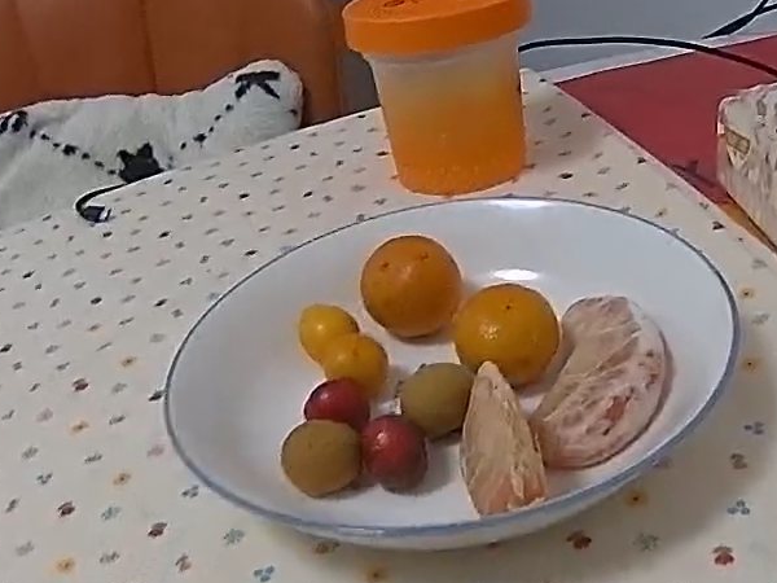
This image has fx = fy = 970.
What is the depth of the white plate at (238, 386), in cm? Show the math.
Actual size ≈ 19.9 cm
Edge pixels: (169, 436), (737, 314)
Apparent size = √((737 − 169)² + (436 − 314)²) = 581 px
Distance = focal length × actual size ÷ apparent size = 970 × 19.9 ÷ 581 = 33.2 cm
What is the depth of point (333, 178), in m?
0.573
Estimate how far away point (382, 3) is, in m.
0.499
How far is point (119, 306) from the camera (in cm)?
48.3
